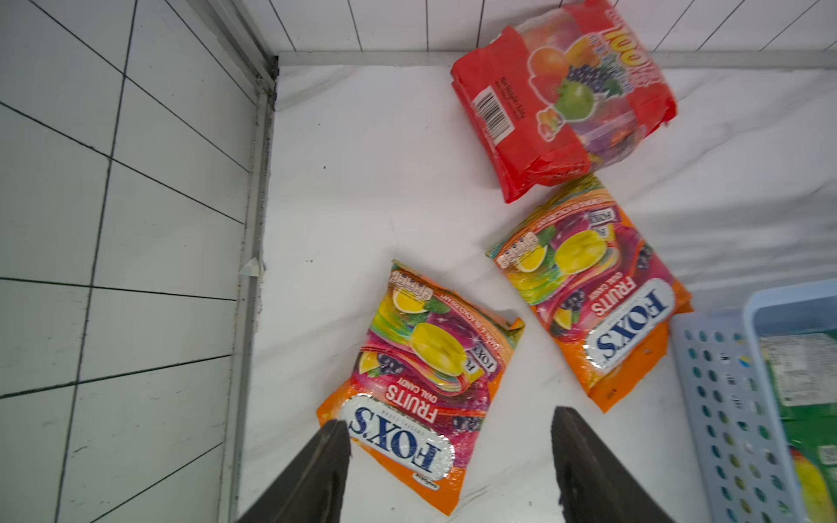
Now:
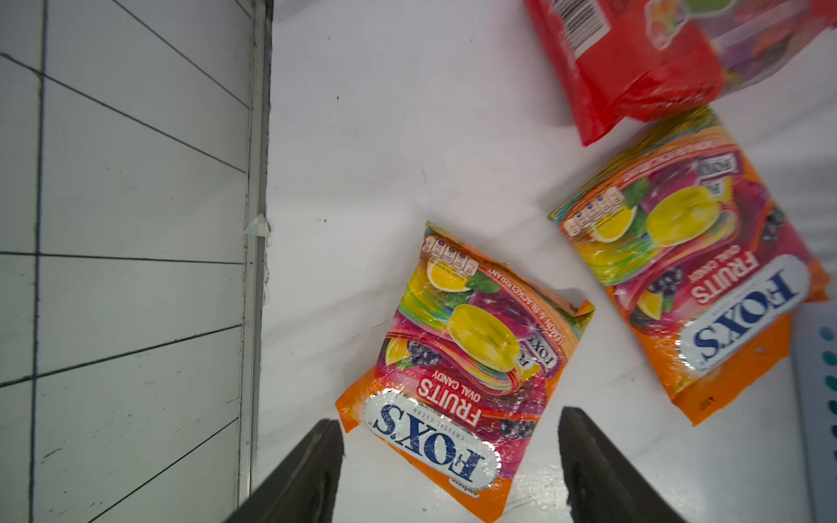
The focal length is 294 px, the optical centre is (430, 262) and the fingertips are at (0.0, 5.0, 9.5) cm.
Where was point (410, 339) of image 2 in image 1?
[379, 352]
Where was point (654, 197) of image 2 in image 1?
[559, 238]
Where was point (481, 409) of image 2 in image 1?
[437, 409]
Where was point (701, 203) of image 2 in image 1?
[593, 242]
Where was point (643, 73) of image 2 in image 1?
[537, 156]
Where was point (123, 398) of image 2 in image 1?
[130, 413]
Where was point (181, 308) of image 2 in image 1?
[182, 337]
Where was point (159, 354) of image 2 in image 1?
[164, 375]
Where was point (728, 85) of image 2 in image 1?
[594, 164]
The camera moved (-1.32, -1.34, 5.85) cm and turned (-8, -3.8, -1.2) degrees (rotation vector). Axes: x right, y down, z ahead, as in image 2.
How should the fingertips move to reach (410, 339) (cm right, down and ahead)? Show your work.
Same point in image 1: (379, 352)
Lens distortion: small
With the camera's turn undone = (379, 352) rotated by (8, 3.8, 1.2) degrees = (399, 307)
Parallax in y = 307 − 339 = -32 px
Pixels from centre = 307 − 262 = 45 px
Depth = (focal length × move down − pixels from centre × move ahead) / parallax = (294 × (-1.34) − 45 × 5.85) / (-32) = (-393.96 − 263.25) / (-32) = -657.21 / (-32) = 20.5 cm
Right of the camera ≈ -1.4 cm
Down from the camera ≈ 5.0 cm
From the fingertips = (right, down, depth) − fingertips = (-1.4, 5.0, 20.5) − (0.0, 5.0, 9.5) = (-1.4, 0.0, 11.0) cm
Would closing now pinch that exact spot? no
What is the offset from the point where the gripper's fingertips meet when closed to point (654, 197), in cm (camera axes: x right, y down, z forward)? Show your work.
Same point in image 1: (559, 238)
Lens distortion: small
With the camera's turn undone = (559, 238) rotated by (8, 3.8, 1.2) degrees = (587, 198)
Parallax in x = 587 − 654 = -67 px
Pixels from centre = 587 − 430 = 157 px
Depth = (focal length × move right − pixels from centre × move ahead) / parallax = (294 × (-1.32) − 157 × 5.85) / (-67) = (-388.08 − 918.45) / (-67) = -1306.53 / (-67) = 19.5 cm
Right of the camera ≈ 14.8 cm
Down from the camera ≈ -4.1 cm
From the fingertips = (right, down, depth) − fingertips = (14.8, -4.1, 19.5) − (0.0, 5.0, 9.5) = (14.8, -9.1, 10.0) cm
Would closing now pinch that exact spot? no
